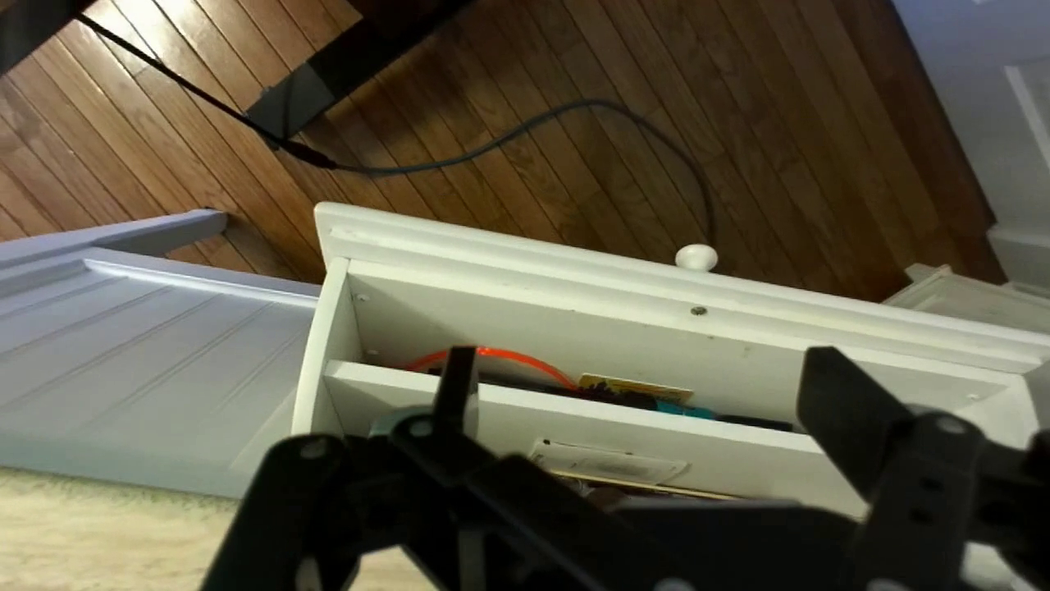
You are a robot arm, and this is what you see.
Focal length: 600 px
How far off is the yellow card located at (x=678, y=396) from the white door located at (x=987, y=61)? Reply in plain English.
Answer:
Approximately 107.6 centimeters.
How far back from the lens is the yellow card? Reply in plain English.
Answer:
It's roughly 46.6 centimeters from the lens.
